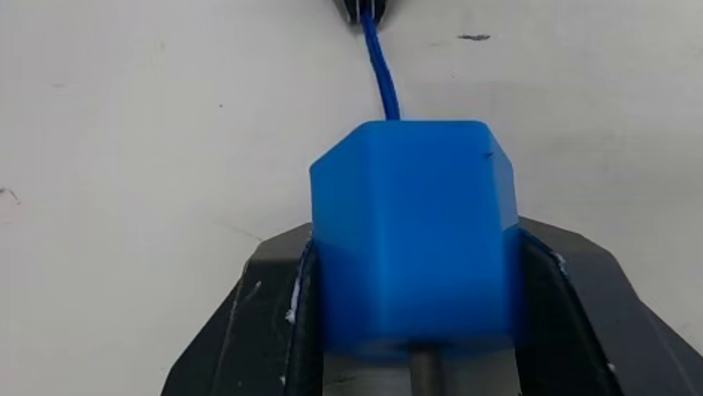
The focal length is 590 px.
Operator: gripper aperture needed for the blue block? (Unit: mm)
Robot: Best guess: 28 mm.
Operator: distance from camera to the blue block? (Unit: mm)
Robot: I'd say 75 mm.
